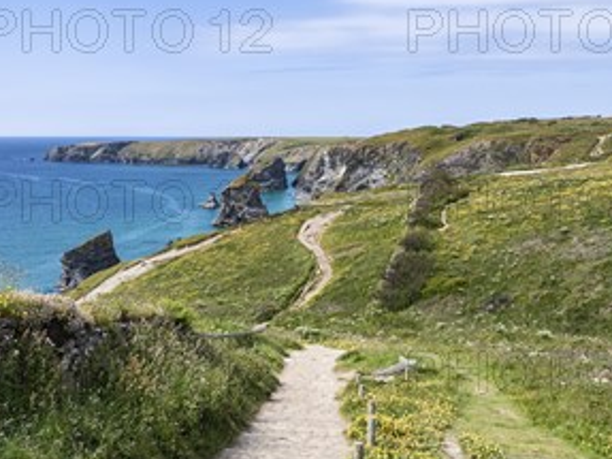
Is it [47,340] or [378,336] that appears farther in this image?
[378,336]

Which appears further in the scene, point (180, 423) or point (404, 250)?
point (404, 250)

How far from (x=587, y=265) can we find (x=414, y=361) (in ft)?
83.7

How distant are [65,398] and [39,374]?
575 mm

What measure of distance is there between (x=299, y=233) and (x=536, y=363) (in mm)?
53449

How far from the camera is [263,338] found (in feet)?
102

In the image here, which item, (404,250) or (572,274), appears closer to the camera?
(572,274)

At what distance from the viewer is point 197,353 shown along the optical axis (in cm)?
1752

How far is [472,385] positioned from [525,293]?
24.1m

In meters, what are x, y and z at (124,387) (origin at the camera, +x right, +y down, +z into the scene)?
(-3.30, 2.89, 12.52)

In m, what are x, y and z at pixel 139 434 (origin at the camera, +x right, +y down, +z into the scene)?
(-2.70, 3.35, 11.20)

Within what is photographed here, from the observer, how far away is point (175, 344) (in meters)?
16.1

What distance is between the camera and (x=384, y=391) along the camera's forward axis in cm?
1967

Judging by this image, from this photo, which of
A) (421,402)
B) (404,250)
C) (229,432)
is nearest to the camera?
(229,432)

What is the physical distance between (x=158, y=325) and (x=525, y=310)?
3047cm

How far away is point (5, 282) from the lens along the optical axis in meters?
12.1

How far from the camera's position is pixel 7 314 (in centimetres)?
1133

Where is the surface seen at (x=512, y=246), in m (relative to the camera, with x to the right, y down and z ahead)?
(14.08, 1.31, 52.61)

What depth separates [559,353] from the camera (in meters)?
29.2

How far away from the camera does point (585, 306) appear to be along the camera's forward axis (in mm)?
41243

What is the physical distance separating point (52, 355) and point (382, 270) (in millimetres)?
44921

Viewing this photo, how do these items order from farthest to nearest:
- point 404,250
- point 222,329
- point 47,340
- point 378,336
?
point 404,250
point 378,336
point 222,329
point 47,340

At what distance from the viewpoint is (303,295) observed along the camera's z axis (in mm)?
54742
